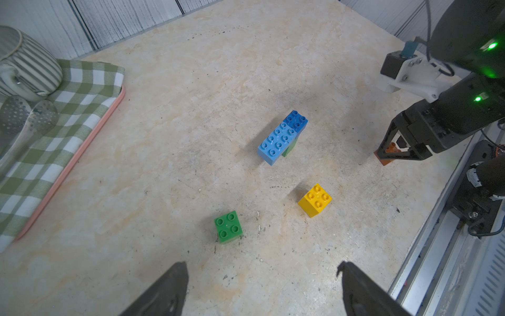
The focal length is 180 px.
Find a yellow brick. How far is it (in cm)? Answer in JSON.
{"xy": [314, 201], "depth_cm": 26.2}
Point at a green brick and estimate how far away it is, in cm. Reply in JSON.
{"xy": [227, 223], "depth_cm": 23.9}
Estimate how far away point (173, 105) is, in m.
0.351
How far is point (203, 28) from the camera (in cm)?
45.4
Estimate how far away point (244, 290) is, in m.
0.243
